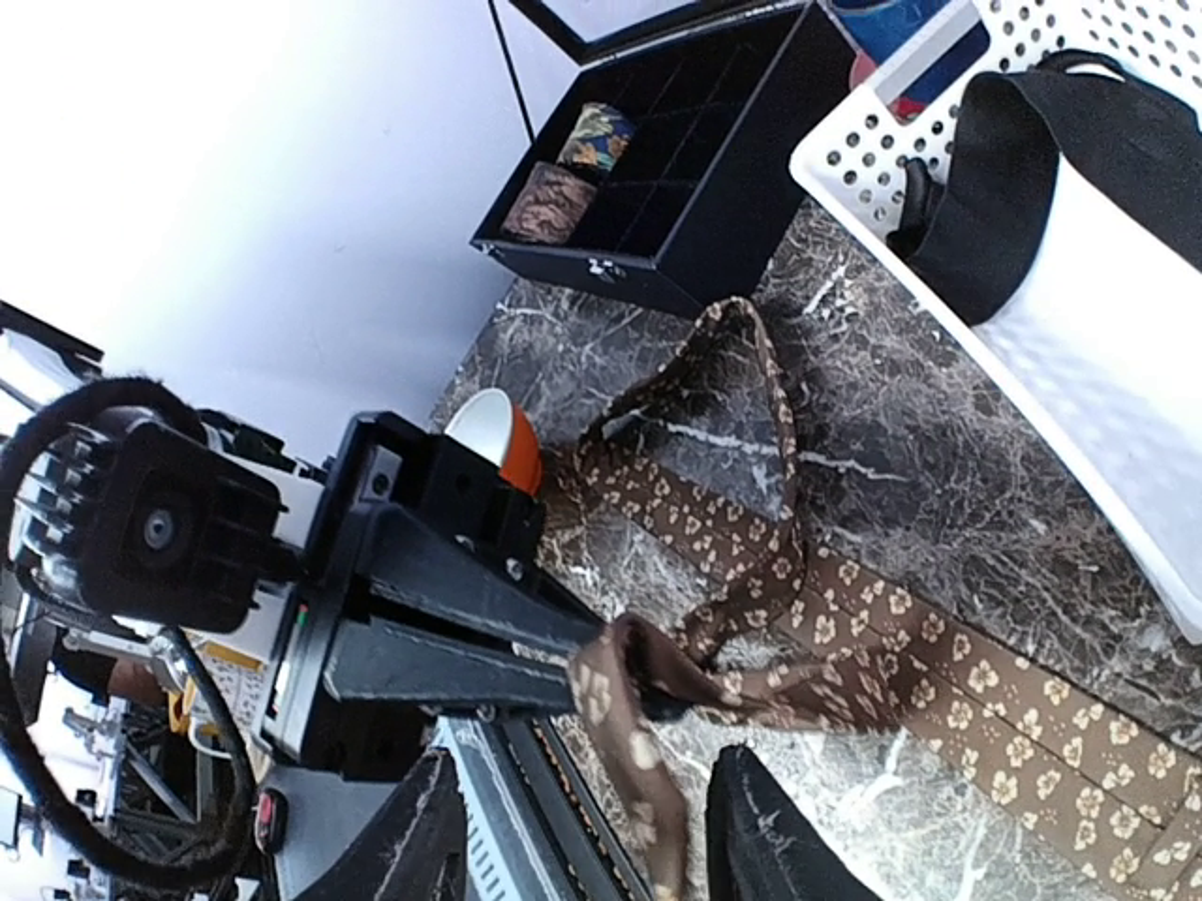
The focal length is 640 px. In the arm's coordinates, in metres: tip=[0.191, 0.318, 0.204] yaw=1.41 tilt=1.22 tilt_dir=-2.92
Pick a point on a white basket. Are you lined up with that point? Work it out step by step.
White basket: pixel (1092, 351)
Going straight down, the gripper lands at: (943, 779)
Offset right in the image ≈ 0.121 m
Offset up in the image ≈ 0.149 m
Image right, in the arm's axes = (cos(yaw), sin(yaw)) = (cos(1.41), sin(1.41)) = (0.160, 0.987)
Image up, in the arm's axes = (-sin(yaw), cos(yaw)) = (-0.987, 0.160)
Move = offset right × image right + offset up × image up = 0.121 × (0.160, 0.987) + 0.149 × (-0.987, 0.160) = (-0.128, 0.143) m
Target = tip + move = (0.191, 0.318) + (-0.128, 0.143) = (0.063, 0.461) m
Distance to move = √((-0.128)² + 0.143²) = 0.192 m
Lined up (within 0.02 m)? 0.192 ≥ 0.02, so no
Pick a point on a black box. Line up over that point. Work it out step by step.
Black box: pixel (690, 214)
Going straight down, the gripper lands at: (943, 779)
Offset right in the image ≈ -0.034 m
Offset up in the image ≈ 0.314 m
Image right, in the arm's axes = (cos(yaw), sin(yaw)) = (cos(1.41), sin(1.41)) = (0.160, 0.987)
Image up, in the arm's axes = (-sin(yaw), cos(yaw)) = (-0.987, 0.160)
Move = offset right × image right + offset up × image up = -0.034 × (0.160, 0.987) + 0.314 × (-0.987, 0.160) = (-0.315, 0.017) m
Target = tip + move = (0.191, 0.318) + (-0.315, 0.017) = (-0.124, 0.335) m
Distance to move = √((-0.315)² + 0.017²) = 0.315 m
Lined up before moving (within 0.02 m)? 0.315 ≥ 0.02, so no
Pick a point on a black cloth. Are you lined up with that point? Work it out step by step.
Black cloth: pixel (970, 235)
Going straight down, the gripper lands at: (943, 779)
Offset right in the image ≈ 0.097 m
Offset up in the image ≈ 0.222 m
Image right, in the arm's axes = (cos(yaw), sin(yaw)) = (cos(1.41), sin(1.41)) = (0.160, 0.987)
Image up, in the arm's axes = (-sin(yaw), cos(yaw)) = (-0.987, 0.160)
Move = offset right × image right + offset up × image up = 0.097 × (0.160, 0.987) + 0.222 × (-0.987, 0.160) = (-0.204, 0.131) m
Target = tip + move = (0.191, 0.318) + (-0.204, 0.131) = (-0.013, 0.449) m
Distance to move = √((-0.204)² + 0.131²) = 0.242 m
Lined up (within 0.02 m)? 0.242 ≥ 0.02, so no
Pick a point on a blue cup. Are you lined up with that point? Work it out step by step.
Blue cup: pixel (883, 27)
Going straight down, the gripper lands at: (943, 779)
Offset right in the image ≈ 0.129 m, after correcting for the viewing angle (in raw pixels, the point is left of the landing spot)
Offset up in the image ≈ 0.343 m
Image right, in the arm's axes = (cos(yaw), sin(yaw)) = (cos(1.41), sin(1.41)) = (0.160, 0.987)
Image up, in the arm's axes = (-sin(yaw), cos(yaw)) = (-0.987, 0.160)
Move = offset right × image right + offset up × image up = 0.129 × (0.160, 0.987) + 0.343 × (-0.987, 0.160) = (-0.318, 0.182) m
Target = tip + move = (0.191, 0.318) + (-0.318, 0.182) = (-0.127, 0.500) m
Distance to move = √((-0.318)² + 0.182²) = 0.366 m
Lined up (within 0.02 m)? 0.366 ≥ 0.02, so no
